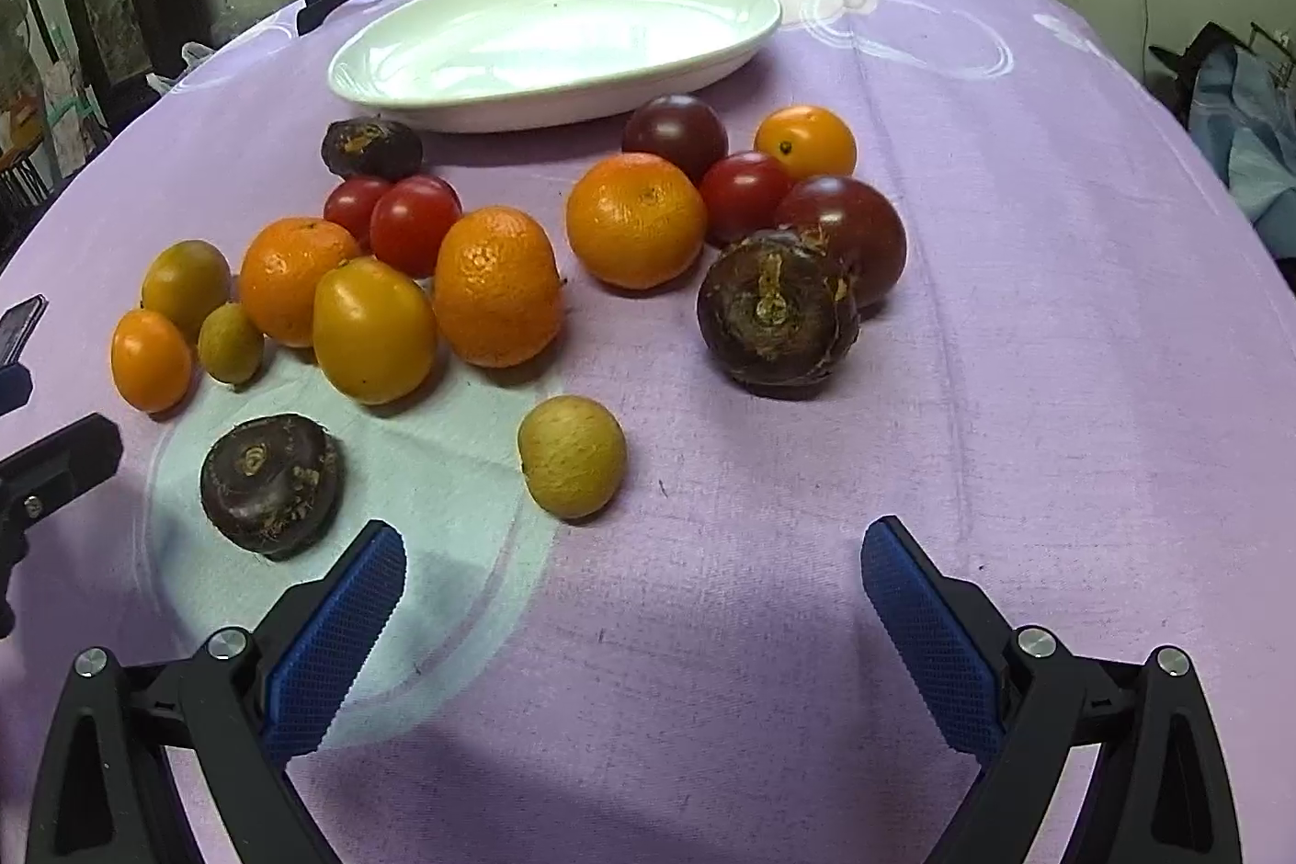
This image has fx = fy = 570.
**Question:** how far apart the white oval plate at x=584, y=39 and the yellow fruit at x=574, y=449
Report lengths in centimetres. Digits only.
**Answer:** 28

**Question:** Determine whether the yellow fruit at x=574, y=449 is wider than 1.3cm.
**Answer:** yes

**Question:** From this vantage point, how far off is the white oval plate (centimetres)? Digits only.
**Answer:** 30

